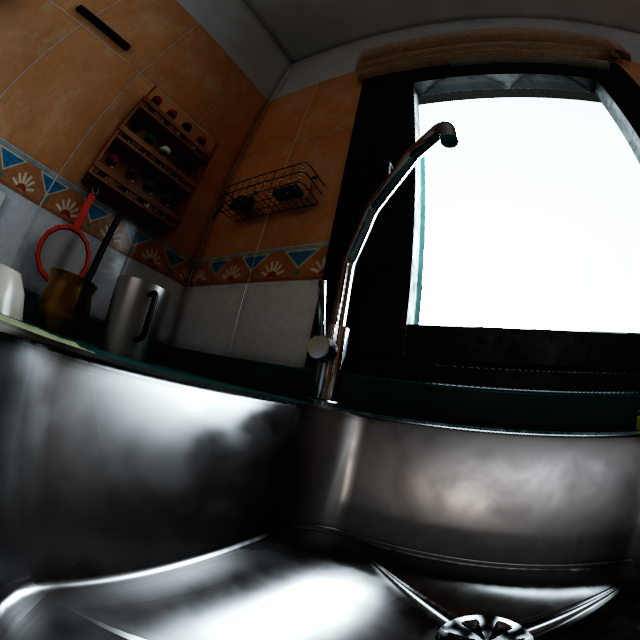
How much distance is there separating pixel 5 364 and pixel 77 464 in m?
0.073

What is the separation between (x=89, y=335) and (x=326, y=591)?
805 millimetres

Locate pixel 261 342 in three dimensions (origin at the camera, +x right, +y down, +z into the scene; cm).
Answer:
(-14.4, 5.5, 71.9)

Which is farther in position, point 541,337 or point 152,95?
point 152,95

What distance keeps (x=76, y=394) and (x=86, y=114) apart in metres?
0.943

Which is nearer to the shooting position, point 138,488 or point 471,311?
point 138,488

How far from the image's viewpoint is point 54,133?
464 mm

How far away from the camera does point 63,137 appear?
0.492 m

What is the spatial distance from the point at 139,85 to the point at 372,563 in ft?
4.303

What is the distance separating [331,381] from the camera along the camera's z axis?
0.446 m

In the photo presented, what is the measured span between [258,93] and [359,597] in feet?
5.646

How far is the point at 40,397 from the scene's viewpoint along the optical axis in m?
0.103

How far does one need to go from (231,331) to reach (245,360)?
122 mm

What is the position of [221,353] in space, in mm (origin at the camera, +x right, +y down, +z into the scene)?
(-267, 91, 774)

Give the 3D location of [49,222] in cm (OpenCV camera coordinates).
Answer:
(-70.9, -25.5, 51.9)

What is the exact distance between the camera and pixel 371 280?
2.009 feet

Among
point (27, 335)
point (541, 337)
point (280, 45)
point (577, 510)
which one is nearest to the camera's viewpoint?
point (27, 335)

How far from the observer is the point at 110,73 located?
54.4cm

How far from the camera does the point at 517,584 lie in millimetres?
162

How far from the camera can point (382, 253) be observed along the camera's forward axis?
62.0 centimetres

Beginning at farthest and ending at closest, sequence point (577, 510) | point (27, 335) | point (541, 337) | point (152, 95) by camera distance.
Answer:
1. point (152, 95)
2. point (541, 337)
3. point (577, 510)
4. point (27, 335)

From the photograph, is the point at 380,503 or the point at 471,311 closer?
the point at 380,503

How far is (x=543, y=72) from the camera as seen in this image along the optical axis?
0.539 m
